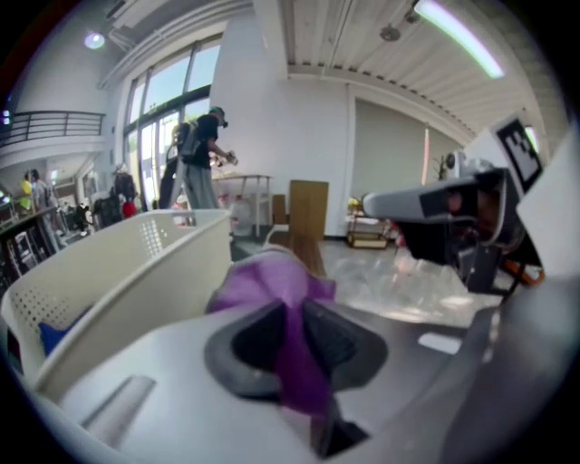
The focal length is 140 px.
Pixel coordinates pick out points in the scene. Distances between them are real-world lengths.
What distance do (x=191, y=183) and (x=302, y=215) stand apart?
1568mm

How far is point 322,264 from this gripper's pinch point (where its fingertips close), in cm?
149.7

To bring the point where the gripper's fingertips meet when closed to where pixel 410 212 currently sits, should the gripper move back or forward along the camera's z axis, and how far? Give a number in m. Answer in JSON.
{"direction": "back", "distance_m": 0.019}

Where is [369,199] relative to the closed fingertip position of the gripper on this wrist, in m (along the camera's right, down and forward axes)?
(0.066, -0.086, 0.009)

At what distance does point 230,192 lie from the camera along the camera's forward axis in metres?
1.979

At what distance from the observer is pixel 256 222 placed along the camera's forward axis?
1.593 metres

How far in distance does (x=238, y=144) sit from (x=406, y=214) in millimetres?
2367

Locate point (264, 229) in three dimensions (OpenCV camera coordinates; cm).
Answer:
(-38.9, -5.8, 191.6)

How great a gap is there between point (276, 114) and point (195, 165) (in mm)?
1495

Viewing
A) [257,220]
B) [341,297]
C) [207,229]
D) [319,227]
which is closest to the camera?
[207,229]

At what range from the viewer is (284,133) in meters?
1.758

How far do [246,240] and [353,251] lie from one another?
1.564 metres

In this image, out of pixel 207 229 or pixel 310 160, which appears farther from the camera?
pixel 310 160

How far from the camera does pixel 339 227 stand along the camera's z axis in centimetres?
228.8

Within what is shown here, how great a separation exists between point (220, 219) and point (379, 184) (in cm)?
262.2

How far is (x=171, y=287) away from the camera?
103 mm

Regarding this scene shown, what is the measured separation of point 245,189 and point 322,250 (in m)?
1.500

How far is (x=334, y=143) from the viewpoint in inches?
70.94

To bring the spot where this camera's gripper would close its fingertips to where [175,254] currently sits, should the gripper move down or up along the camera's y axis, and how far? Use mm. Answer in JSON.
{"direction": "up", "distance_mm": 34}

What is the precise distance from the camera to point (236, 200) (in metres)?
1.625

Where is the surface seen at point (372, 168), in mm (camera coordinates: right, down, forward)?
(1346, -1103, 1971)

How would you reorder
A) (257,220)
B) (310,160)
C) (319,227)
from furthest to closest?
1. (319,227)
2. (310,160)
3. (257,220)

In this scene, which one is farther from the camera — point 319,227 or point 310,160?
point 319,227

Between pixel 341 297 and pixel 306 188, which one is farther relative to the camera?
pixel 306 188

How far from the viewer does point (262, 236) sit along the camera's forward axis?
166.8 cm

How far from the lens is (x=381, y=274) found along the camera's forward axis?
1491mm

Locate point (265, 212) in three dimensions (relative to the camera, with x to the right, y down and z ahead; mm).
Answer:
(-400, -323, 2028)
